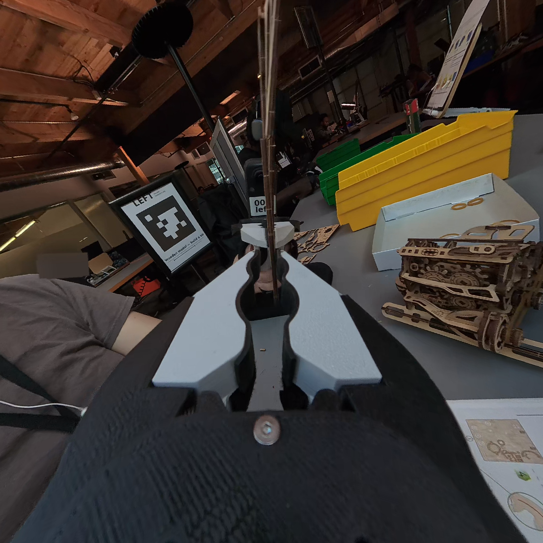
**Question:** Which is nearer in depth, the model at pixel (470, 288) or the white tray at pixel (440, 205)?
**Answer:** The model.

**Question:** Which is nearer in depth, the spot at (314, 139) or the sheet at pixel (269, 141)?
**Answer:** The sheet at pixel (269, 141).

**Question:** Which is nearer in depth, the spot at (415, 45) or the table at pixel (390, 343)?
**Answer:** The table at pixel (390, 343).

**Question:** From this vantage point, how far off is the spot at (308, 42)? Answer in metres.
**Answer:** About 2.065 m.

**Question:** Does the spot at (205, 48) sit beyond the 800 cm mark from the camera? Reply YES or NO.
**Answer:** NO.

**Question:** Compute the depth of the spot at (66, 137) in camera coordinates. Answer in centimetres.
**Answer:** About 416.0 cm.

